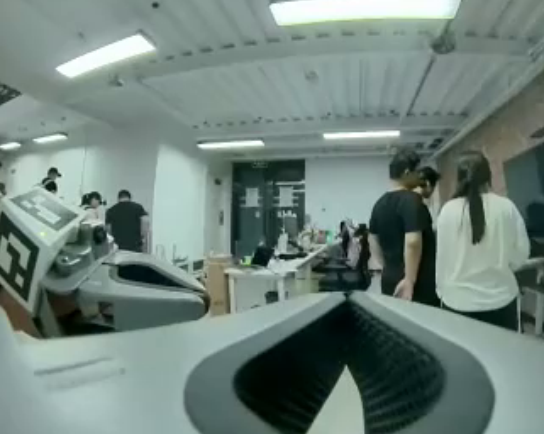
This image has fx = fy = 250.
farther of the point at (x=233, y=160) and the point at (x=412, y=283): the point at (x=233, y=160)
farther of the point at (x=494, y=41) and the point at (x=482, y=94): the point at (x=482, y=94)
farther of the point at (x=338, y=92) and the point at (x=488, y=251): the point at (x=338, y=92)
